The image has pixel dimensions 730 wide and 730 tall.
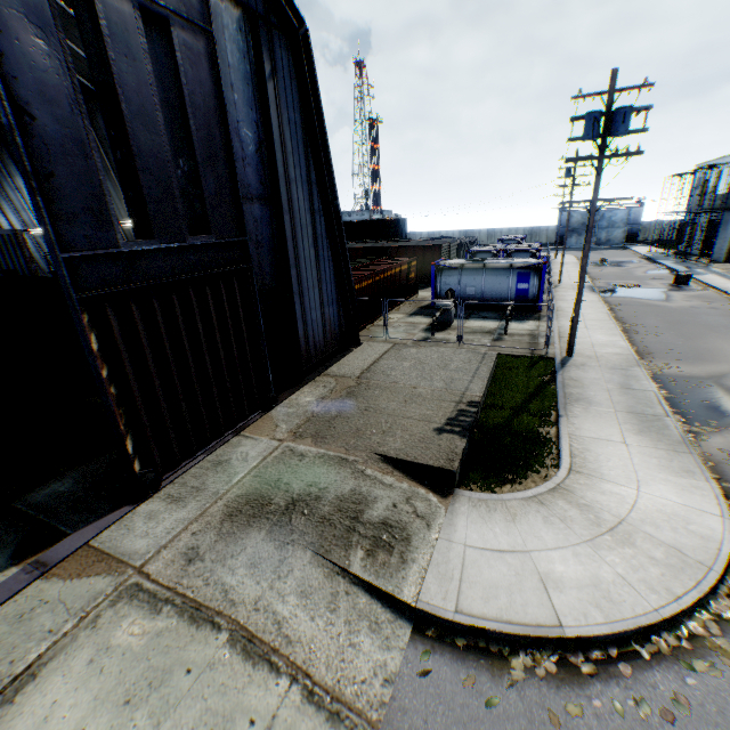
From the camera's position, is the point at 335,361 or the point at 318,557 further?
the point at 335,361

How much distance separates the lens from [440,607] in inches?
230

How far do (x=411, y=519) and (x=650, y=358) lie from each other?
45.7 ft

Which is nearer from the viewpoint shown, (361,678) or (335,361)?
(361,678)

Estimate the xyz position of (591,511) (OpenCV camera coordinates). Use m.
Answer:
(4.66, 3.01, 7.51)

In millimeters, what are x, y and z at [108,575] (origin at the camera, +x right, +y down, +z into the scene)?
(-4330, 3558, 6172)

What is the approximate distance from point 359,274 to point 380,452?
15.0 m

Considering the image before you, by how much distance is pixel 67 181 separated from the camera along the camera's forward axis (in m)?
6.14

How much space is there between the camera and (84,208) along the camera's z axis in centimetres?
641

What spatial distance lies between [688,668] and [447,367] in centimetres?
975

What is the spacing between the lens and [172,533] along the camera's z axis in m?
6.96

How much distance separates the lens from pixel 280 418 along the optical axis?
35.8ft

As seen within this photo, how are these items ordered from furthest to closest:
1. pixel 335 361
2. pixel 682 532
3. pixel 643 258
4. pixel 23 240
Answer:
1. pixel 643 258
2. pixel 23 240
3. pixel 335 361
4. pixel 682 532

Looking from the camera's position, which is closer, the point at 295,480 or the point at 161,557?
the point at 161,557

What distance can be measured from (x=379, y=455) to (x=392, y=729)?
16.3 feet

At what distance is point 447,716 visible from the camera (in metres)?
4.71

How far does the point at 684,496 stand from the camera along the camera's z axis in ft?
25.4

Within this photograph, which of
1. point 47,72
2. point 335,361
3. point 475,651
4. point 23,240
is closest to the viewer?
point 475,651

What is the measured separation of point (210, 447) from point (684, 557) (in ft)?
33.5

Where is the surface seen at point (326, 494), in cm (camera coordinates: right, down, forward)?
(-81, 273, 771)

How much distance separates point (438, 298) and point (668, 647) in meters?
21.6

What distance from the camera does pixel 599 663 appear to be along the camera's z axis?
5.17 m

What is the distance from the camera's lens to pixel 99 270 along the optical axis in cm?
673
